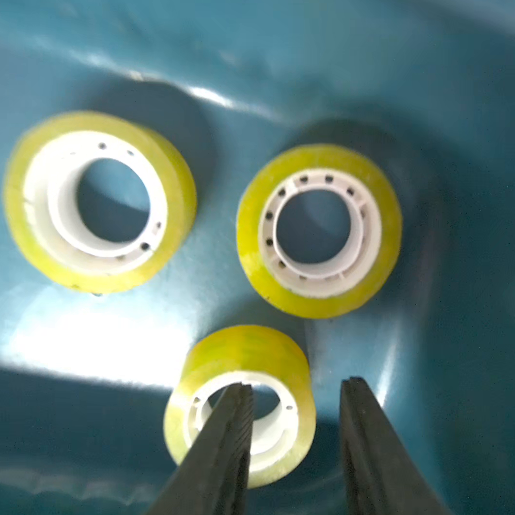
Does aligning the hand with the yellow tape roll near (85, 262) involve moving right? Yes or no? no
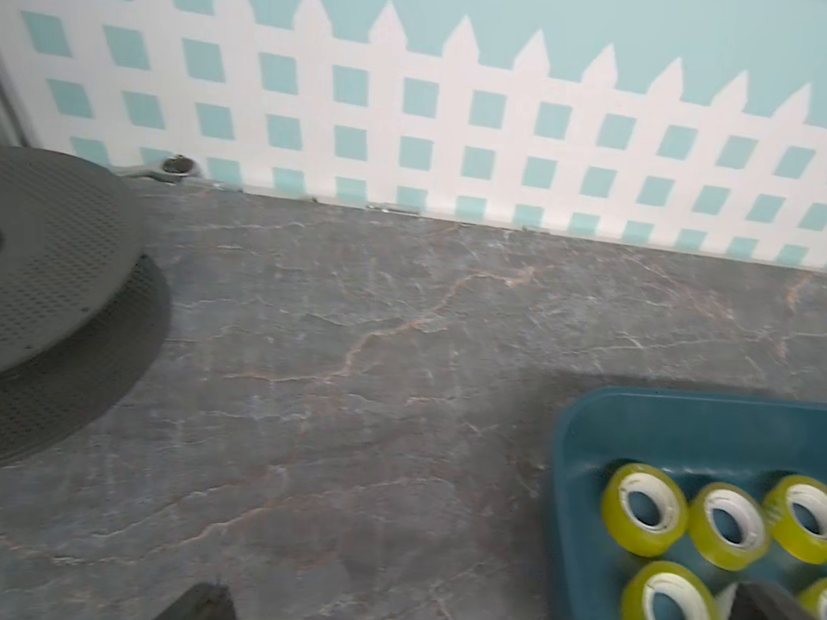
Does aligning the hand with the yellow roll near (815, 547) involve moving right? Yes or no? yes
